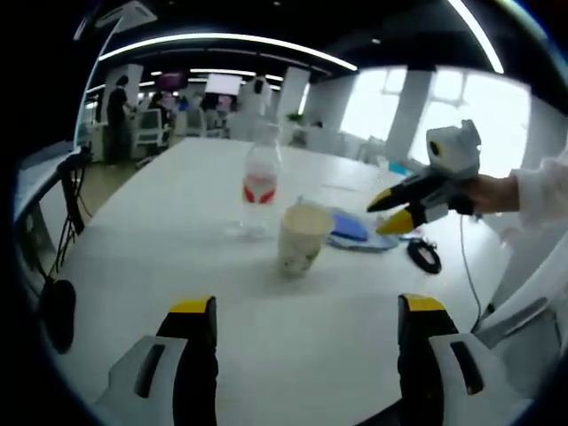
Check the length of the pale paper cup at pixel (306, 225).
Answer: Around 3.9 inches.
